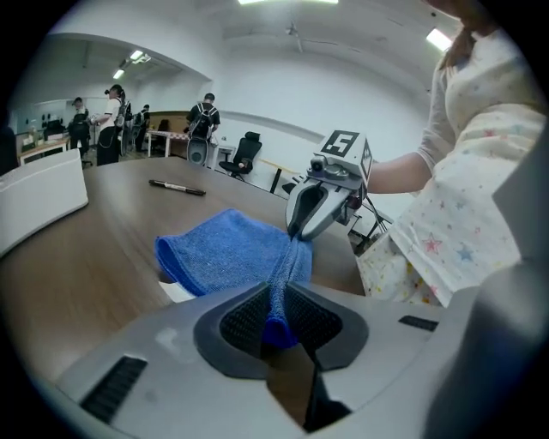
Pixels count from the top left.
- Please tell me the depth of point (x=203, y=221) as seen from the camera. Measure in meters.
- 0.2 metres.
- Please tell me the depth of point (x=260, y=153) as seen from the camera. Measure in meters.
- 2.4 metres.
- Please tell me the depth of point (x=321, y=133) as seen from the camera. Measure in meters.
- 1.9 metres.
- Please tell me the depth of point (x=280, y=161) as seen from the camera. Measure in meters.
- 2.3 metres.
